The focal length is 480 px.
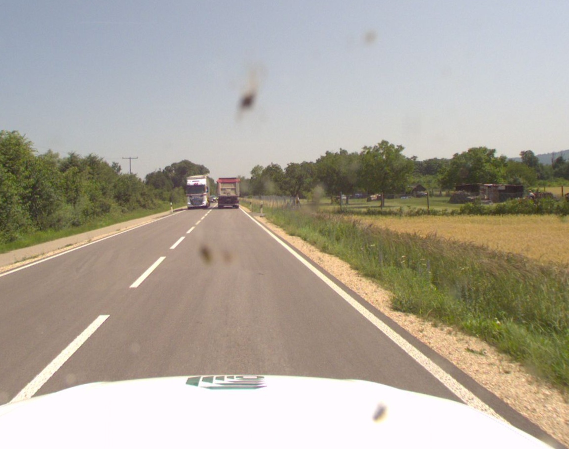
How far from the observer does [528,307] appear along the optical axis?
21.8 ft

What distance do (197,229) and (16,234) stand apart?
7.81 meters

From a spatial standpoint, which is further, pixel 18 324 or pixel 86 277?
pixel 86 277

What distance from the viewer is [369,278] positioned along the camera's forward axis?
9517mm

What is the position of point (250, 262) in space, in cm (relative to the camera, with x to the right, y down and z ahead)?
(-86, 85, 1104)

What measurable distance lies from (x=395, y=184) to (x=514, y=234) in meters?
45.8

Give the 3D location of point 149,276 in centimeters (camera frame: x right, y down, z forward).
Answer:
(-264, 99, 906)

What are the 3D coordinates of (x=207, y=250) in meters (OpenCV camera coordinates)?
(-2.20, 0.72, 13.28)

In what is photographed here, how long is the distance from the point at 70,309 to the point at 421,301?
4.79 meters

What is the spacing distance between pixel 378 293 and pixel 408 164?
2261 inches

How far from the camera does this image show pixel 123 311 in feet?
20.6

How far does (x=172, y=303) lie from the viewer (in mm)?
6833

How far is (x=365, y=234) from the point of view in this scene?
13.0m

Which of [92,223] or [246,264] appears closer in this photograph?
[246,264]

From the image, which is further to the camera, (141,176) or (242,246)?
(141,176)

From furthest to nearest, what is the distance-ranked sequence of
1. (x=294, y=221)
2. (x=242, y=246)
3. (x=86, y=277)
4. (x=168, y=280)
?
(x=294, y=221) → (x=242, y=246) → (x=86, y=277) → (x=168, y=280)

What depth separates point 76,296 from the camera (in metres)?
7.35

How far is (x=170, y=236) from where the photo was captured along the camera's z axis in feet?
59.9

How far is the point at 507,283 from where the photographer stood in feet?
23.1

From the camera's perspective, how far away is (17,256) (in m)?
15.3

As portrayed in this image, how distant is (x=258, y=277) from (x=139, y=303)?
2829 millimetres

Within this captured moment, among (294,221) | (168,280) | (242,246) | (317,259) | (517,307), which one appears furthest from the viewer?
(294,221)

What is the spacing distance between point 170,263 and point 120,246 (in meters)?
5.12
